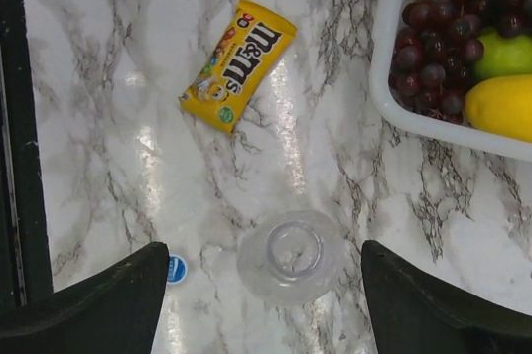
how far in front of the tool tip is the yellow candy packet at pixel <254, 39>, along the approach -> About 10.9 inches
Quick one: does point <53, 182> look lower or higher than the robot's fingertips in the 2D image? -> Higher
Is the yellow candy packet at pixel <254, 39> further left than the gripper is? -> Yes
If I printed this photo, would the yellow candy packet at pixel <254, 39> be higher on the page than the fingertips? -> Yes
